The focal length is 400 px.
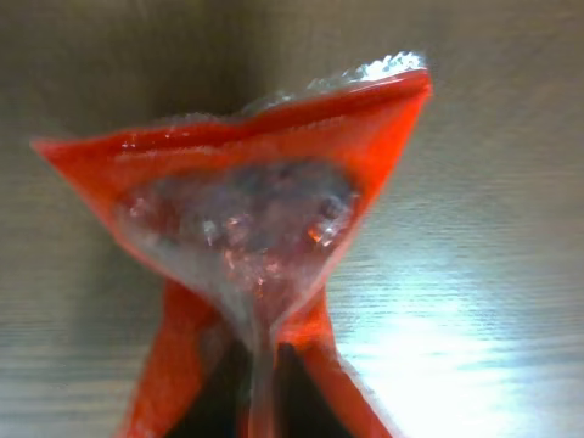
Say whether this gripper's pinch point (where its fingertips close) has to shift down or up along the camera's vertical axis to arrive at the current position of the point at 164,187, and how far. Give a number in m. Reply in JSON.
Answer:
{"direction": "up", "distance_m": 0.047}

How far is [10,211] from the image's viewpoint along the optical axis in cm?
14.5

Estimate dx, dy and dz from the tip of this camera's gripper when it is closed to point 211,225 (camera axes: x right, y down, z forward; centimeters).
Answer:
(-2.3, -3.2, 5.7)

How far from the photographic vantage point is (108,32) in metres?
0.134

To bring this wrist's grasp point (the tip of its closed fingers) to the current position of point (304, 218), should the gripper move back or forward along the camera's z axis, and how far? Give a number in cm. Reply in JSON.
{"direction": "forward", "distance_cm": 6.7}

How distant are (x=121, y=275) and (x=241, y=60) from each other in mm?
99

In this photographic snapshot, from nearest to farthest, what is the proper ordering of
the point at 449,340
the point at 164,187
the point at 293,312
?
the point at 164,187 → the point at 293,312 → the point at 449,340

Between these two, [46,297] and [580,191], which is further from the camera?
[580,191]

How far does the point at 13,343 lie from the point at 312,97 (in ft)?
0.530

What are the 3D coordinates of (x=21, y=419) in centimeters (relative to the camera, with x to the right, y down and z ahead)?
(-12.4, 9.2, 16.9)

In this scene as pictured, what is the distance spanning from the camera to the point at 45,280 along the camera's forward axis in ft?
0.506

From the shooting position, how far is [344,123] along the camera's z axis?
15.5cm

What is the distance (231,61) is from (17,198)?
0.098m

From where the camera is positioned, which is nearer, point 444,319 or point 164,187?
point 164,187

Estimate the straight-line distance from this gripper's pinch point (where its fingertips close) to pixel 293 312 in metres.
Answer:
0.076

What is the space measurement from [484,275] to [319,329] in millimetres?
79

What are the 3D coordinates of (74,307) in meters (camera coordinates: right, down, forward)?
(-0.092, 0.037, 0.159)

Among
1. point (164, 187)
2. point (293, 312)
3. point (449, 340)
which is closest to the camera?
point (164, 187)

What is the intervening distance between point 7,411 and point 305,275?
148 millimetres

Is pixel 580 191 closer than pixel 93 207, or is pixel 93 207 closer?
pixel 93 207

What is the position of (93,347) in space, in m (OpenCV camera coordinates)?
(-0.087, 0.056, 0.165)

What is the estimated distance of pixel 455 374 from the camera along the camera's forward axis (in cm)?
19.8

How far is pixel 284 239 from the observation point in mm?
160

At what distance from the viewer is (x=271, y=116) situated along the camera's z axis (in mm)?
150

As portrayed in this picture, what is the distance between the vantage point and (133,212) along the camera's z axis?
14.9 centimetres

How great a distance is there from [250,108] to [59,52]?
0.233 ft

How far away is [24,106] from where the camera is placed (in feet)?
0.446
